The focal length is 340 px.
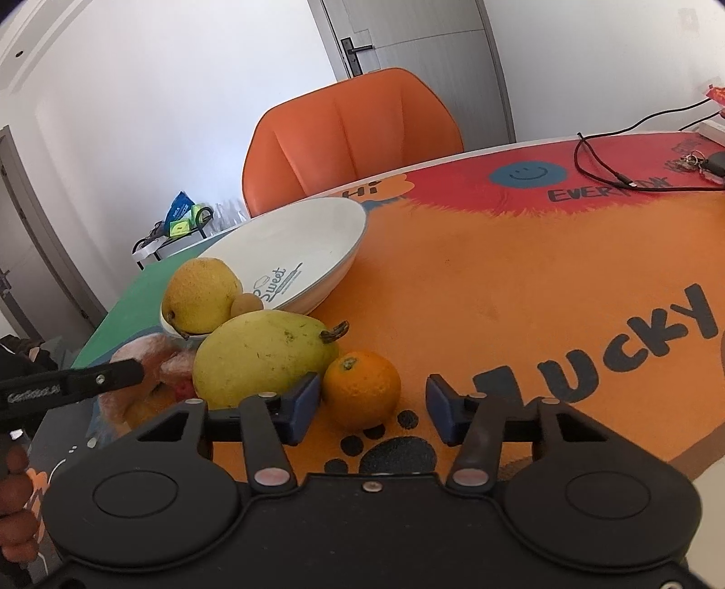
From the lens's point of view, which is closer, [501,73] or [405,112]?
[405,112]

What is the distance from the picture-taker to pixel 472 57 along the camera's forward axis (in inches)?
55.56

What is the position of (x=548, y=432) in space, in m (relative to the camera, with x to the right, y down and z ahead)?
(0.043, 0.032, 0.069)

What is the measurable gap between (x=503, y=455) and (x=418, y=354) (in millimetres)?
80

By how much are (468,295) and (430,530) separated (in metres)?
0.186

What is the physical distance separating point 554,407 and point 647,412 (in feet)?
0.288

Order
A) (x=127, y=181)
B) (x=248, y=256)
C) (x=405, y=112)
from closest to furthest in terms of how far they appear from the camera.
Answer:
(x=248, y=256), (x=405, y=112), (x=127, y=181)

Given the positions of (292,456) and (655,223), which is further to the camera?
(655,223)

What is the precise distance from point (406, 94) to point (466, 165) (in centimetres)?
30.7

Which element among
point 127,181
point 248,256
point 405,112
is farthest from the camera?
point 127,181

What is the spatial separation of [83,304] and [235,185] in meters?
1.748

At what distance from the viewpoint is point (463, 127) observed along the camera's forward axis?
1.668 meters

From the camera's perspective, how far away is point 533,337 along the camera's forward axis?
0.567 ft

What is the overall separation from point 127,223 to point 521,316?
8.480 feet

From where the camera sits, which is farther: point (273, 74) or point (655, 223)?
point (273, 74)

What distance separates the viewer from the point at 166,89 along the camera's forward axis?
1.411 meters

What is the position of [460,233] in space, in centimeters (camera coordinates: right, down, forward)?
(7.6, -5.7, 28.2)

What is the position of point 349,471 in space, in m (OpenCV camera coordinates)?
(-0.011, 0.082, 0.145)

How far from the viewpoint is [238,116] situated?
157.8cm

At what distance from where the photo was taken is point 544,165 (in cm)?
35.2

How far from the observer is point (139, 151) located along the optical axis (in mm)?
1617

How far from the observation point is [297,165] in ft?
2.258

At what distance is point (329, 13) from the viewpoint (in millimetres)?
1259
